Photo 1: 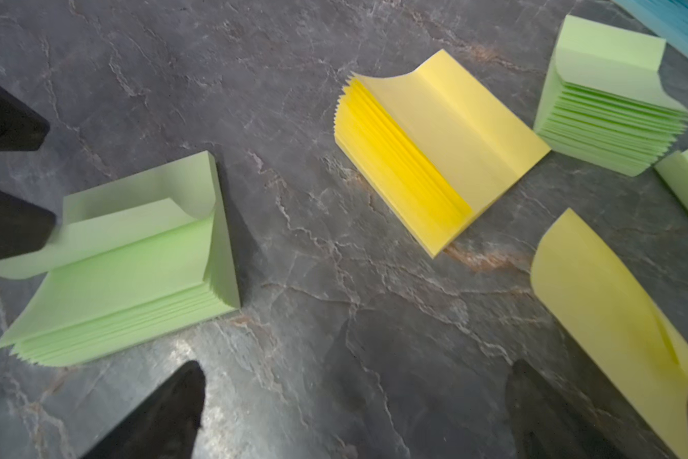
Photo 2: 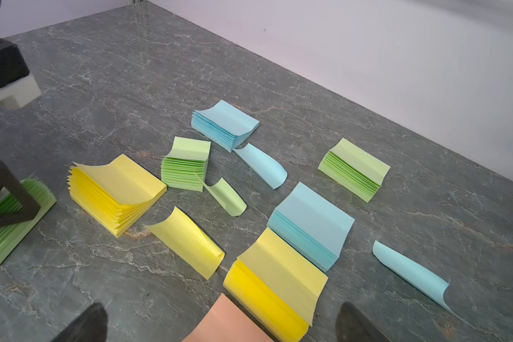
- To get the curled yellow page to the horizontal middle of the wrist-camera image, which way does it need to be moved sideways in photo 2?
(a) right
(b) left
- (a)
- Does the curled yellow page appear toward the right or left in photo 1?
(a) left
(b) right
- (b)
